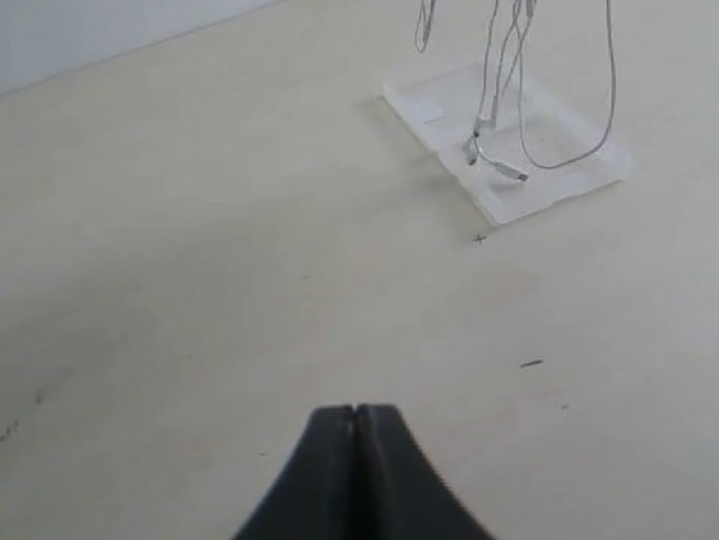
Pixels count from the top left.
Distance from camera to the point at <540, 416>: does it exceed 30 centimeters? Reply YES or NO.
YES
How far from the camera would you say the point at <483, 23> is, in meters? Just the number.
0.705
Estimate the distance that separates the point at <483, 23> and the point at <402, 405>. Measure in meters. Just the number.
0.425
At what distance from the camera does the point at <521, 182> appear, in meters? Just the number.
0.550
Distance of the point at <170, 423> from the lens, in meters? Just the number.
0.429
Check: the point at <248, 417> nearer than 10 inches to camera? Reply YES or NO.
NO
